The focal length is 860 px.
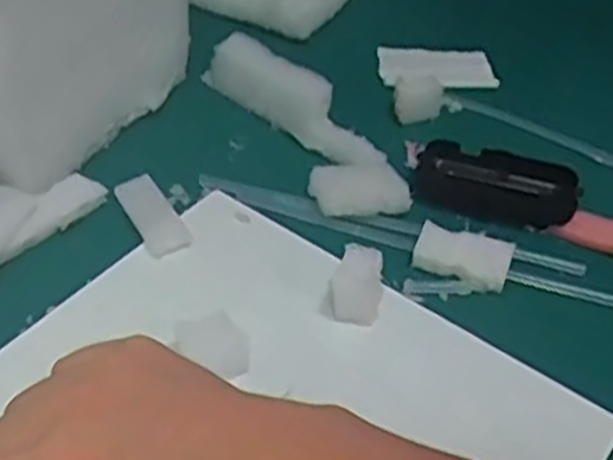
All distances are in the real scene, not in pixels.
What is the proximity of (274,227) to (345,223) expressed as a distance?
0.050 metres

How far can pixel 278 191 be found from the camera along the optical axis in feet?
1.991

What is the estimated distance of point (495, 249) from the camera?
22.12 inches

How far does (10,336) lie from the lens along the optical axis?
504 mm

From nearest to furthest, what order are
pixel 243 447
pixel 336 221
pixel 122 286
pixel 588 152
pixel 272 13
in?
1. pixel 243 447
2. pixel 122 286
3. pixel 336 221
4. pixel 588 152
5. pixel 272 13

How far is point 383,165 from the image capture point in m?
0.617

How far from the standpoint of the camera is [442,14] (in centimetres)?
100.0

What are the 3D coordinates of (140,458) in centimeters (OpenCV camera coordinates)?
(-5.6, 7.6, 28.5)

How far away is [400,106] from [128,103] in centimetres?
21.3

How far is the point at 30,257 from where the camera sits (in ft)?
1.802

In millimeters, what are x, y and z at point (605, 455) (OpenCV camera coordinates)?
(164, 124, 478)

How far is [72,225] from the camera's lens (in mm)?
570

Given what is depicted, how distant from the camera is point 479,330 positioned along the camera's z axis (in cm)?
55.4

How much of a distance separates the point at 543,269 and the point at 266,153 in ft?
0.711

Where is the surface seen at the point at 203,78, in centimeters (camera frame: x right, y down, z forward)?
(-8.5, -12.4, 70.3)

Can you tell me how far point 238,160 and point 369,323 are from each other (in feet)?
0.612

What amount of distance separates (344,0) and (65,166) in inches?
13.97

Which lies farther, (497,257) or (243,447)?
(497,257)

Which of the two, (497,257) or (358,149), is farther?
(358,149)

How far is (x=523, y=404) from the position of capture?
490 millimetres

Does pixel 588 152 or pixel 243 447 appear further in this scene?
pixel 588 152

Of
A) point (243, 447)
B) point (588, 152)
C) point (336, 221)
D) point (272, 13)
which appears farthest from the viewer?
point (272, 13)

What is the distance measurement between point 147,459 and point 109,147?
389mm
